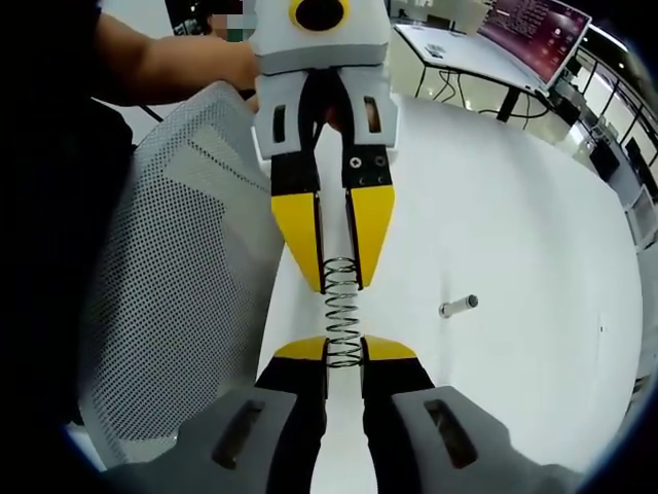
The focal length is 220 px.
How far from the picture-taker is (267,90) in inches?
3.82

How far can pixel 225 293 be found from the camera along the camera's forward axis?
0.197 metres

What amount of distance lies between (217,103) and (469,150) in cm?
37.2

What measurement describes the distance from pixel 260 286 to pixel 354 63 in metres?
0.232

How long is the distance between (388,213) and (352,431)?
202 millimetres

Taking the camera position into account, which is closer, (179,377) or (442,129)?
(179,377)

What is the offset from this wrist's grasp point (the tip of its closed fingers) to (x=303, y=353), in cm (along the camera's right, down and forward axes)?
(-1.9, -1.3, -3.8)

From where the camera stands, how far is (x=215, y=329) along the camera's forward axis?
18.1 cm

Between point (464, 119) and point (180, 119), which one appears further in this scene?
point (464, 119)

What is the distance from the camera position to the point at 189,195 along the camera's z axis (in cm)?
15.9

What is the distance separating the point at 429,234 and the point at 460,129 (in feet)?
0.850

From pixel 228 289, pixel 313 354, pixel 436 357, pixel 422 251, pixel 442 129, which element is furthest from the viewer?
pixel 442 129

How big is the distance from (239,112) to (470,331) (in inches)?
13.29

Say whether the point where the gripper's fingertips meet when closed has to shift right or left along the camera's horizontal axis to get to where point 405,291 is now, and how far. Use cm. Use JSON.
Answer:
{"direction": "right", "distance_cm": 6.6}

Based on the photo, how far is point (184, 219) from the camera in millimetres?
157

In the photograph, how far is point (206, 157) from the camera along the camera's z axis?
166 mm

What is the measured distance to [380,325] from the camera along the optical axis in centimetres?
19.9

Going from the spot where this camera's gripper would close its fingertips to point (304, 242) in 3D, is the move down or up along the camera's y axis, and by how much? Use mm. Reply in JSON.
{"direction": "up", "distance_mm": 63}

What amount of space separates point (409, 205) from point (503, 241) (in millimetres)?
140

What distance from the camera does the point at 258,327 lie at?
0.764ft

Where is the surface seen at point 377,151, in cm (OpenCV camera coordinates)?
(2.0, -4.6, 10.1)

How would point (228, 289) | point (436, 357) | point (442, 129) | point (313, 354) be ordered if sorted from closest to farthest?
point (313, 354), point (436, 357), point (228, 289), point (442, 129)

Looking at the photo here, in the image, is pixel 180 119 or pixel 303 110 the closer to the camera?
pixel 303 110

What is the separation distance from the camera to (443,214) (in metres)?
0.248

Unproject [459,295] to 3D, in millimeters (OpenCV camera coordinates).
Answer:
(131, 55, 204)

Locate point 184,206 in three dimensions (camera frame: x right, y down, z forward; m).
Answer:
(-0.134, -0.034, 0.156)

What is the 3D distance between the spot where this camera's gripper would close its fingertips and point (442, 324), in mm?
125
